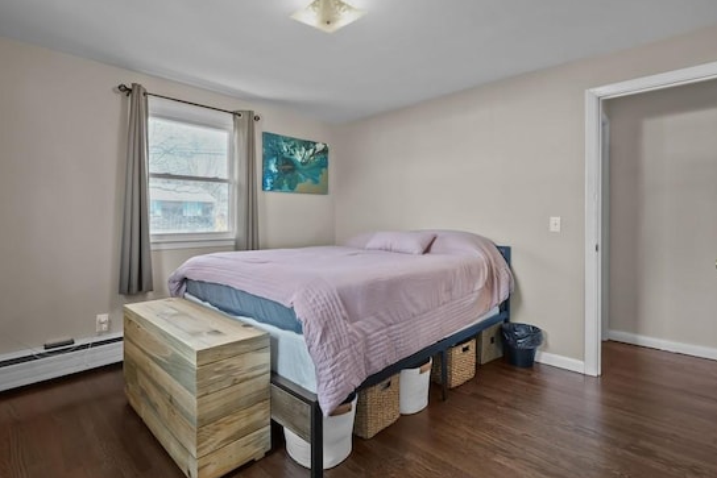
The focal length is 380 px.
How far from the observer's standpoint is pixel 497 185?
3.23 metres

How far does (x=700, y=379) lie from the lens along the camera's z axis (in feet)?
9.00

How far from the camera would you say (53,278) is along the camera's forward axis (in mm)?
2544

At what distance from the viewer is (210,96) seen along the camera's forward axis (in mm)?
3307

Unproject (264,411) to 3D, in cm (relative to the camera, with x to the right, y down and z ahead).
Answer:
(-44, 79, 177)

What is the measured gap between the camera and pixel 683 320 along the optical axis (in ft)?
10.7

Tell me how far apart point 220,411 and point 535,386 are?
2.03 meters

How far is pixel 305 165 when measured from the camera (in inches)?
165

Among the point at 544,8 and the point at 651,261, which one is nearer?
the point at 544,8

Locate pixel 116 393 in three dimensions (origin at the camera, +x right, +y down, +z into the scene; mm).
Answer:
(-1529, 969, 2373)

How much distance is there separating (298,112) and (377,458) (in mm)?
3290

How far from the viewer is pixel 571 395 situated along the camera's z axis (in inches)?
98.3

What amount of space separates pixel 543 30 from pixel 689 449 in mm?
2326

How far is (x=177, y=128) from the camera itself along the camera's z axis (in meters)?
3.20

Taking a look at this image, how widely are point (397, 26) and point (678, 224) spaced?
2795mm

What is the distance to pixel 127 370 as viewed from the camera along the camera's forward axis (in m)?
2.17

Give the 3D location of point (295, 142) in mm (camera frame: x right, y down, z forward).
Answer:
(-683, -1043, 4062)

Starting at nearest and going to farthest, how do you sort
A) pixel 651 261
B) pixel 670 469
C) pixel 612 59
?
1. pixel 670 469
2. pixel 612 59
3. pixel 651 261

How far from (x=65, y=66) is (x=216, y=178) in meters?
1.36

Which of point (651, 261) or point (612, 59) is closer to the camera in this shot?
point (612, 59)

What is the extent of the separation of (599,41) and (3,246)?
4.04 metres

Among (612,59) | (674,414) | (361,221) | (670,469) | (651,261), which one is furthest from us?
(361,221)

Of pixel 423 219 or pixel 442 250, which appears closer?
pixel 442 250
